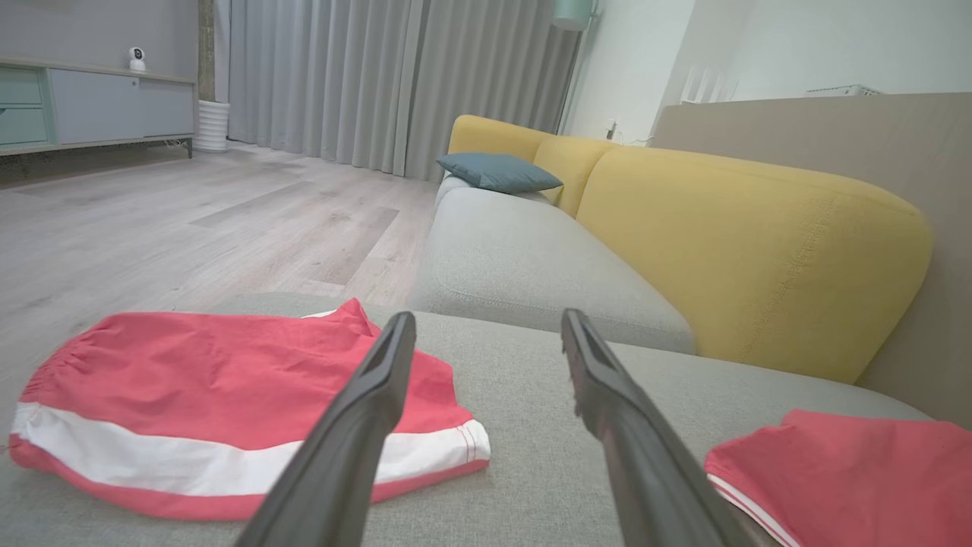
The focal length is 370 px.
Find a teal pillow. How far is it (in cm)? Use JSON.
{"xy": [497, 172], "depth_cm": 170.4}
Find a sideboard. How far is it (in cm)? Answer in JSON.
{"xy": [92, 106], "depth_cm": 167.0}
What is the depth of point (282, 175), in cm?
258.7
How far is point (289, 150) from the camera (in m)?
3.498
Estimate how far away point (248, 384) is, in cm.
26.9
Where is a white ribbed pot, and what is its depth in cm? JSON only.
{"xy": [212, 124], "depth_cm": 268.5}
